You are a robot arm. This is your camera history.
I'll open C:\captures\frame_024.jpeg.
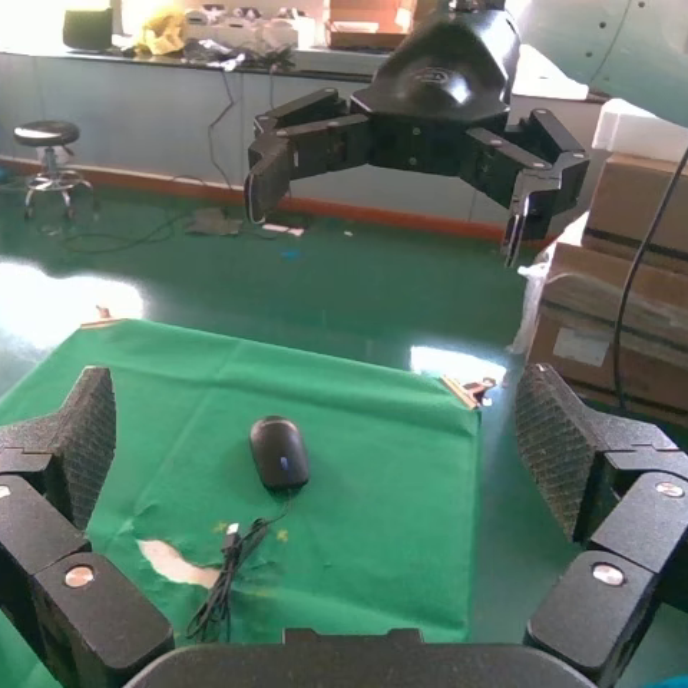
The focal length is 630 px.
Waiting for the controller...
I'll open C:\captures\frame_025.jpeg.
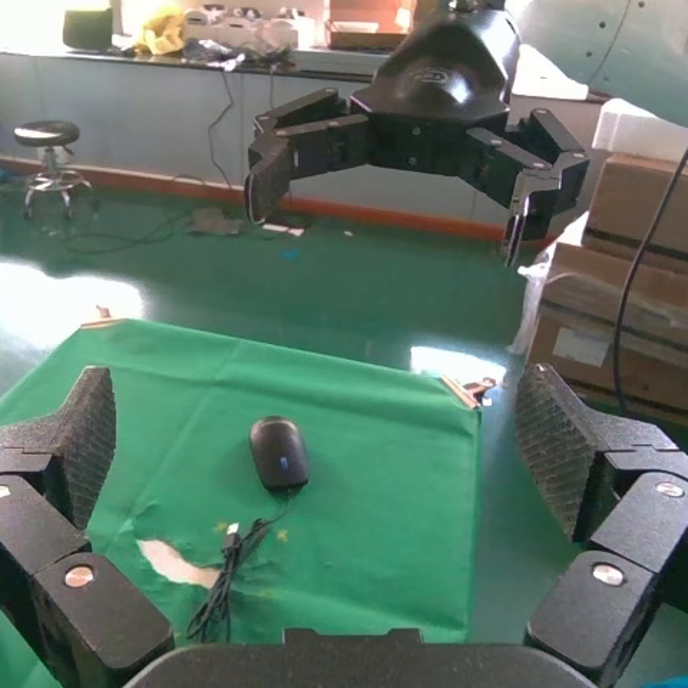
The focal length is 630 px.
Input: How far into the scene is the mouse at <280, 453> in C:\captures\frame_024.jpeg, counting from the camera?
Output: The estimated depth of the mouse at <280, 453> in C:\captures\frame_024.jpeg from the camera is 26.4 in.
